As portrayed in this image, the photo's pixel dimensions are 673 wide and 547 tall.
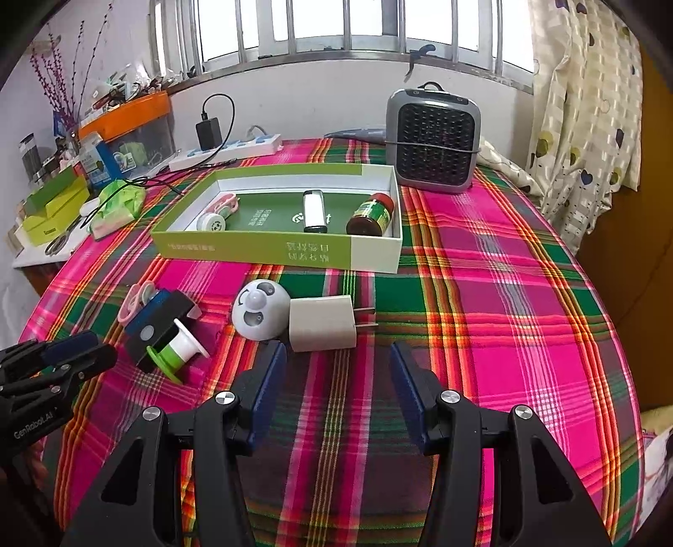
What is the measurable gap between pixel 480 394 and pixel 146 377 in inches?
8.84

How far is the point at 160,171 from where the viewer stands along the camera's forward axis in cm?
48.1

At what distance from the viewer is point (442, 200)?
0.288 metres

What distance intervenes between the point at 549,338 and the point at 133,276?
1.295 ft

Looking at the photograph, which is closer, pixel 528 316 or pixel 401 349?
pixel 401 349

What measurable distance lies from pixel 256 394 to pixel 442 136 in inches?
12.03

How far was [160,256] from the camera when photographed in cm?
23.6

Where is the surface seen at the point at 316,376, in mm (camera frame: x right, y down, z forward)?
(-11, 56, 146)

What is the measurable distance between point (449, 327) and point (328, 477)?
0.123 m

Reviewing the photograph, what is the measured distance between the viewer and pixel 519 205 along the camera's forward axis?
29.5cm

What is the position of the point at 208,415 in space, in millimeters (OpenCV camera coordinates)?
(-39, 41, 65)

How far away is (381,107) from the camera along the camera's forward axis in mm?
542

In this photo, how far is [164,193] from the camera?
0.363m

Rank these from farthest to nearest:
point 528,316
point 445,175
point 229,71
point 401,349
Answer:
point 229,71
point 445,175
point 528,316
point 401,349

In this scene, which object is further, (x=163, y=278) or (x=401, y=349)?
(x=163, y=278)

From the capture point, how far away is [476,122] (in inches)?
8.87

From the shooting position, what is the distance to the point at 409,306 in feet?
0.590

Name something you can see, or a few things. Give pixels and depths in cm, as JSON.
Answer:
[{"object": "plaid tablecloth", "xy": [483, 294], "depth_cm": 18.2}, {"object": "green box", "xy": [277, 248], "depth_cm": 20.1}, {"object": "white charger", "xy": [321, 324], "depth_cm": 14.9}]
